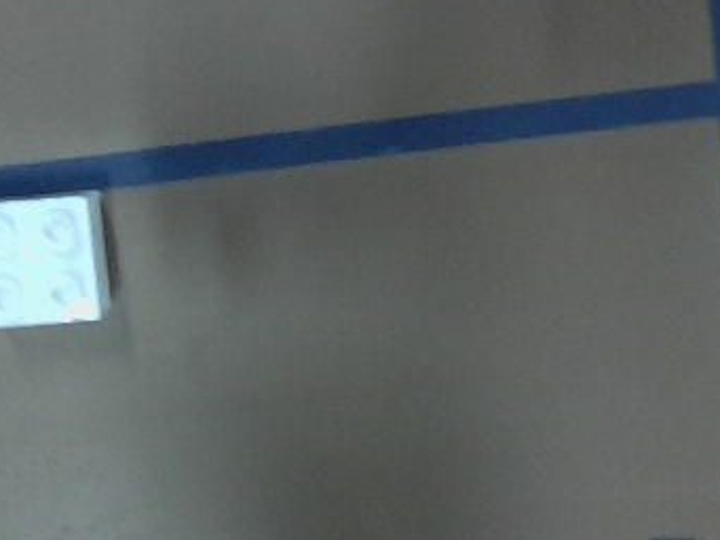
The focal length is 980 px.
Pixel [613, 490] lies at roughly 288 mm from the camera.
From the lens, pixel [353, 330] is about 276 mm away.
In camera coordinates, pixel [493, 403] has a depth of 282 mm.
